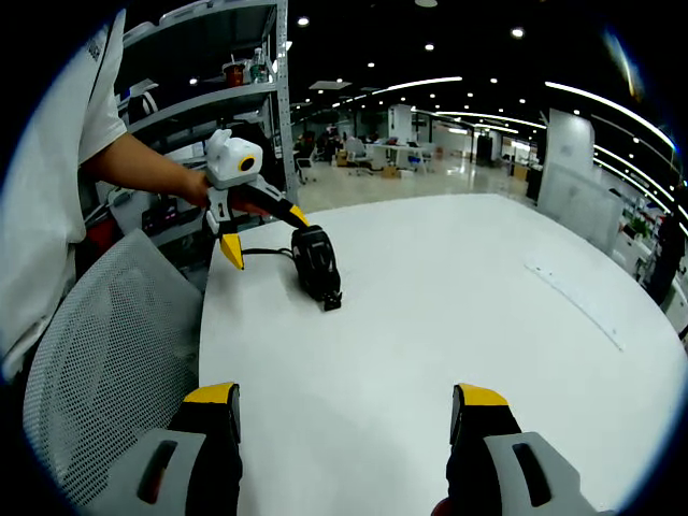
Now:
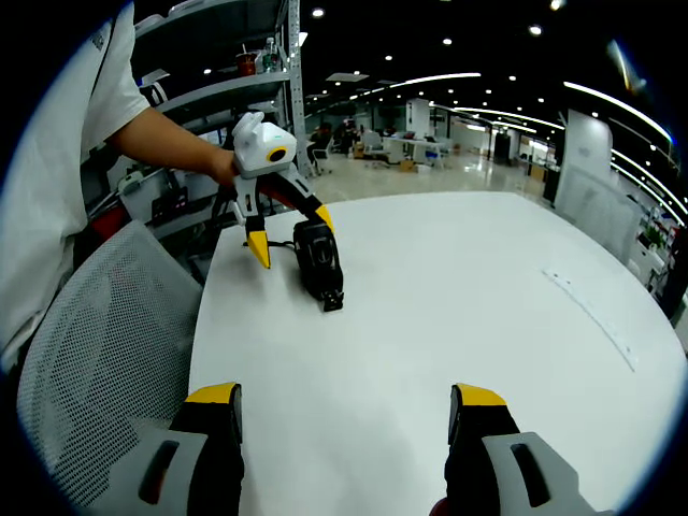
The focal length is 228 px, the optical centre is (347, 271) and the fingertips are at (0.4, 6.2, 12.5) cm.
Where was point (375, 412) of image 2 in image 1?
[373, 412]
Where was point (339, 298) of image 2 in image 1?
[337, 298]
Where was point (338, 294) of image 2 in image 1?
[336, 295]
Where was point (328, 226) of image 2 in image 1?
[324, 231]
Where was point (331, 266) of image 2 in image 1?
[329, 268]
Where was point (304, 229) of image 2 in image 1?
[302, 235]
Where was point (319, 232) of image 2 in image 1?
[317, 238]
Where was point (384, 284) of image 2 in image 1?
[377, 285]
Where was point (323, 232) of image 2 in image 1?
[320, 237]
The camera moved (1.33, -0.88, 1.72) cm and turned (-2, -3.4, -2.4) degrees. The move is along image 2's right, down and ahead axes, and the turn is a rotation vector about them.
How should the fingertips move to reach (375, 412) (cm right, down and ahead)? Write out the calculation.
In image 1: (373, 412)
Lens distortion: too large to triangulate
Depth by eye ≈ 17.3 cm
Right of the camera ≈ 2.4 cm
Down from the camera ≈ 12.4 cm
Offset = (right, down, depth) - fingertips = (2.4, 12.4, 17.3) - (0.4, 6.2, 12.5) = (2.0, 6.2, 4.8) cm
Between the fingers? no
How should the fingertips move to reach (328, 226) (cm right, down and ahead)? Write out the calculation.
In image 1: (324, 231)
Lens distortion: small
Corrected for the turn = (324, 231) rotated by (2, 3.4, 2.4) degrees = (339, 222)
Shift in x = 339 - 328 = 11 px
Pixels from centre = 339 - 347 = -8 px
Depth = (focal length × move right - pixels from centre × move ahead) / shift = (228 × 1.33 - (-8) × 1.72) / 11 = (303.24 - (-13.76)) / 11 = 317 / 11 = 28.8 cm
Right of the camera ≈ -2.5 cm
Down from the camera ≈ -5.9 cm
Offset = (right, down, depth) - fingertips = (-2.5, -5.9, 28.8) - (0.4, 6.2, 12.5) = (-2.9, -12.1, 16.3) cm
Between the fingers? no
